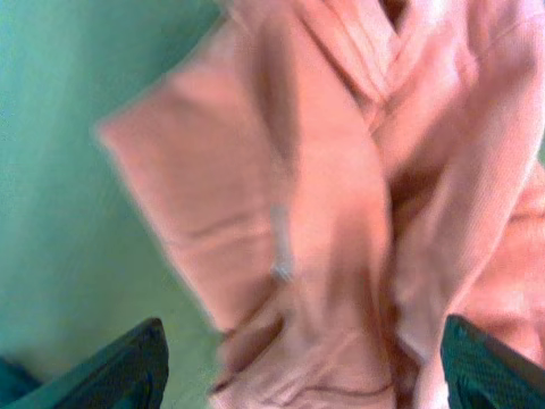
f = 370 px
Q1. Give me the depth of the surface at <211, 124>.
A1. About 20.8 centimetres.

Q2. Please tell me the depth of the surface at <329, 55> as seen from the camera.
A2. About 15.4 centimetres.

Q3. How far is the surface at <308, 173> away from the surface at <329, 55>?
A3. About 5.1 centimetres.

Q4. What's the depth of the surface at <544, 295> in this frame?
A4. About 13.9 centimetres.

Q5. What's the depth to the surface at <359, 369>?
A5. About 16.1 centimetres.

